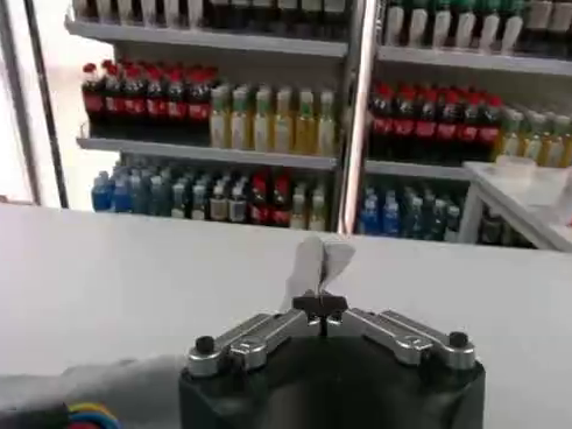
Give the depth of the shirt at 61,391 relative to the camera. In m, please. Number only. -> 0.29
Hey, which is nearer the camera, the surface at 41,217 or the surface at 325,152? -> surface at 41,217
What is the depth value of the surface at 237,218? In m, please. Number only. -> 1.40
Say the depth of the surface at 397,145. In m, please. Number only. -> 1.29
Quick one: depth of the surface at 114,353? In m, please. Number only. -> 0.34
